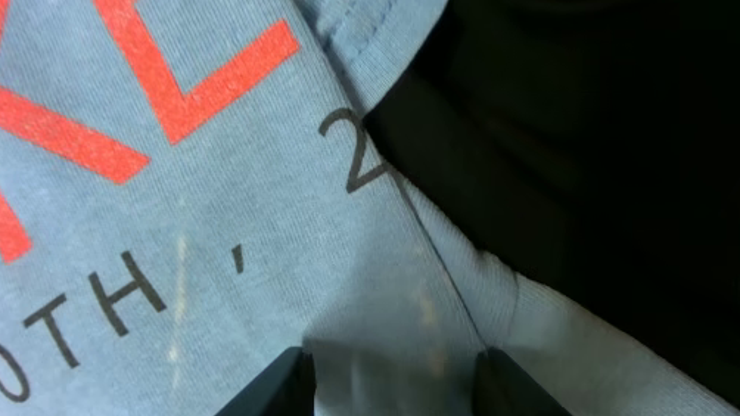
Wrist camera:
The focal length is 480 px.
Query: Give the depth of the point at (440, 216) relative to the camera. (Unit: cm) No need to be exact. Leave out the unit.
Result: 9
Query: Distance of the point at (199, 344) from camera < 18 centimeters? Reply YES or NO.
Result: YES
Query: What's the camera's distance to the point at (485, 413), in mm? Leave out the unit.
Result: 89
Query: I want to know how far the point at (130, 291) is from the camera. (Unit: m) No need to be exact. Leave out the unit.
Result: 0.10
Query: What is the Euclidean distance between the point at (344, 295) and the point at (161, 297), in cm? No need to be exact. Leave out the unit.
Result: 4
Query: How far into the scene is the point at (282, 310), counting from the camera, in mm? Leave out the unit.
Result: 101
